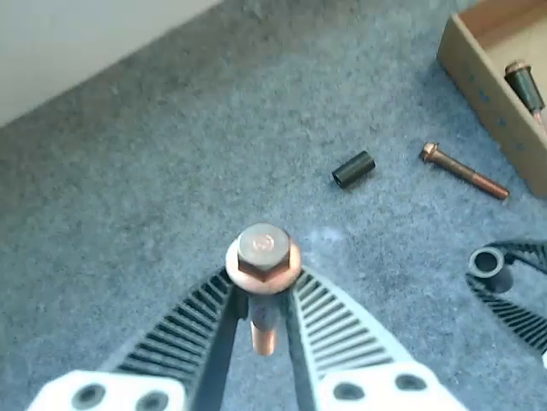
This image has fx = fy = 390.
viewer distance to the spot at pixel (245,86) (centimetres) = 39
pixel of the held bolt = (263,256)
